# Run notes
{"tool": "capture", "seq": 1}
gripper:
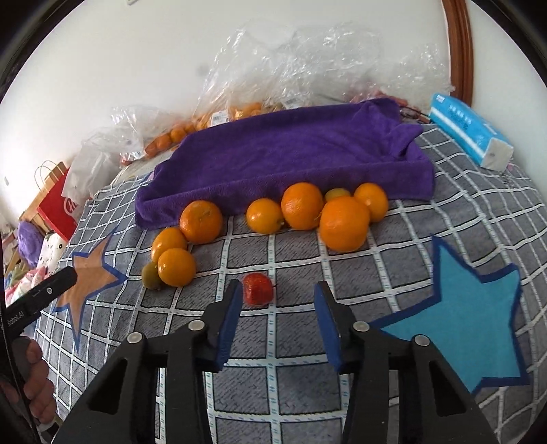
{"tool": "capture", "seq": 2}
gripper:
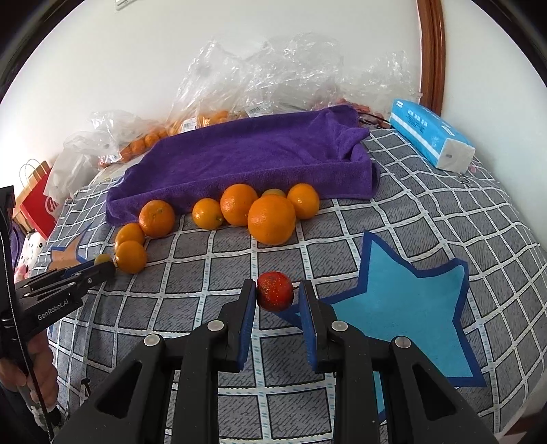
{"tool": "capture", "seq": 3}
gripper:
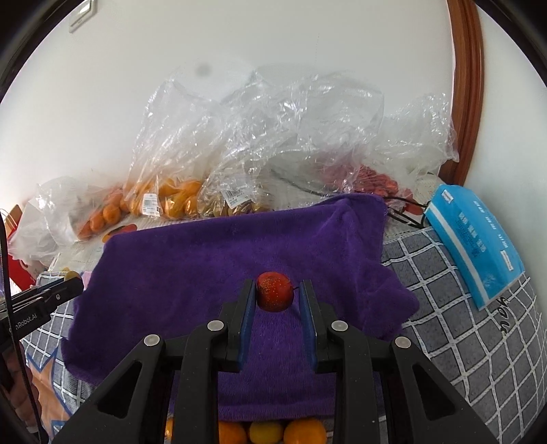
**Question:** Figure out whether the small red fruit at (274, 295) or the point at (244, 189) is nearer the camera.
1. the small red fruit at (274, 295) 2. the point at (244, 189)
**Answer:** 1.

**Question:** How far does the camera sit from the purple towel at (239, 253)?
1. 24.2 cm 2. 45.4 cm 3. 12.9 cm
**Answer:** 1.

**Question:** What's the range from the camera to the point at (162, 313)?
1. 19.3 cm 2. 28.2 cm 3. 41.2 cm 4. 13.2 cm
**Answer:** 1.

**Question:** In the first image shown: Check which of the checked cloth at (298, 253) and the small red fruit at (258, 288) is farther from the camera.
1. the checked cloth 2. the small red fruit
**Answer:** 1.

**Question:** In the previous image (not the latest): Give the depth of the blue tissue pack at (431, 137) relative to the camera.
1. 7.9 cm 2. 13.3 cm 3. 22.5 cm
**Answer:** 3.

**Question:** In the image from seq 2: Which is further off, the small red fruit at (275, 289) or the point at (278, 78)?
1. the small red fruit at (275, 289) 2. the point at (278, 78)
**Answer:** 2.

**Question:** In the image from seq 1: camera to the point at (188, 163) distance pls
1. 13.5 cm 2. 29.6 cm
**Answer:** 2.

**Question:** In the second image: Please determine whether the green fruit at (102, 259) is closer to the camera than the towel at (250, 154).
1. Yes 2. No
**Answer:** 1.

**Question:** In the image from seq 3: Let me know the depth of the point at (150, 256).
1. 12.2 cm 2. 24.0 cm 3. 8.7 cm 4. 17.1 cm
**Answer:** 2.

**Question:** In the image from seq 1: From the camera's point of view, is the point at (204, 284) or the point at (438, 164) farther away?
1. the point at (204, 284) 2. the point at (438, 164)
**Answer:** 2.

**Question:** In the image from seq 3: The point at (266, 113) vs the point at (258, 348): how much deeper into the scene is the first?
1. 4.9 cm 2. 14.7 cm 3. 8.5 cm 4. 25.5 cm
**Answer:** 1.

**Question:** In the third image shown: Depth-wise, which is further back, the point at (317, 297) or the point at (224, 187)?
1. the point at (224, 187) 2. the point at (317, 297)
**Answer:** 1.

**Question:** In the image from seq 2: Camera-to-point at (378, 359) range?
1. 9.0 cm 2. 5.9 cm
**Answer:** 2.

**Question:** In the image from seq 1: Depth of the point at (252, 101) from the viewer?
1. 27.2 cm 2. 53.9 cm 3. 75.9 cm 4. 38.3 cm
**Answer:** 4.

